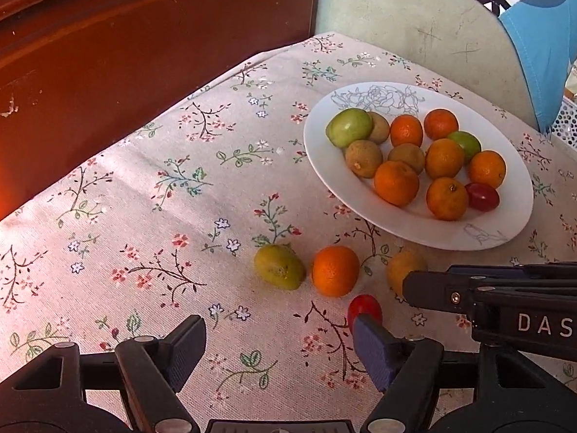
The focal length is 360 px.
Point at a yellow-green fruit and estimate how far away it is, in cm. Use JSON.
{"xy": [276, 263], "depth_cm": 20.1}
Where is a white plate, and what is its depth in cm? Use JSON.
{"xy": [479, 230], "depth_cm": 23.1}
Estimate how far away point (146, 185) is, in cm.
25.6
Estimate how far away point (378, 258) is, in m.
0.23
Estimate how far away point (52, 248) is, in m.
0.21
